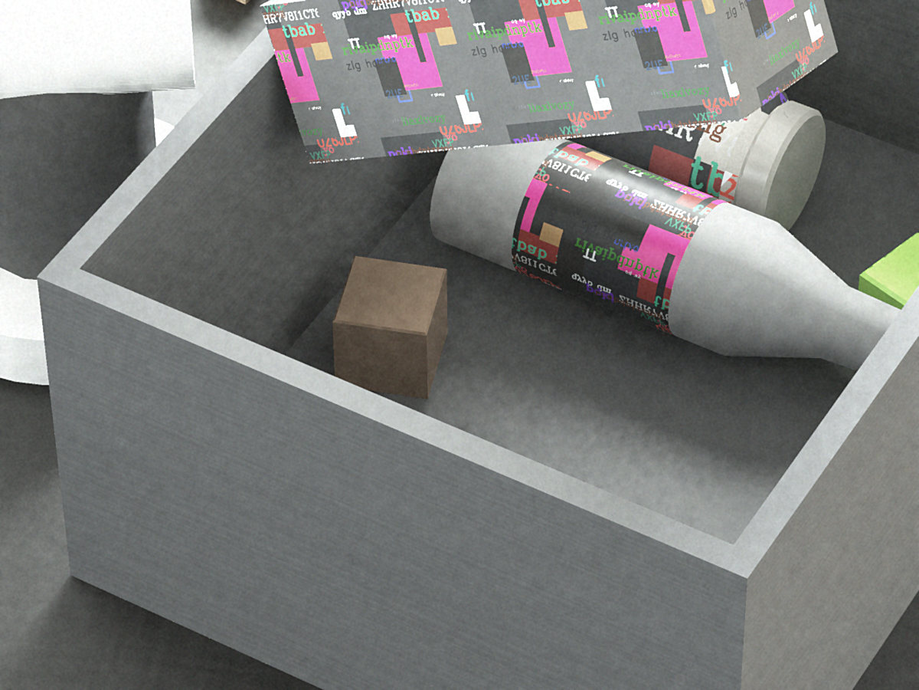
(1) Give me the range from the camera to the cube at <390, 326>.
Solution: Approximately 5.8 ft
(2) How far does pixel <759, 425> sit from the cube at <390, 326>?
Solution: Approximately 0.5 ft
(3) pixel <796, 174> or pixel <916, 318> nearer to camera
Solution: Pixel <916, 318>
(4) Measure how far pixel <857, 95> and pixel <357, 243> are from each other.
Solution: Approximately 0.8 ft
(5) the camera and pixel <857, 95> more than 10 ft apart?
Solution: No
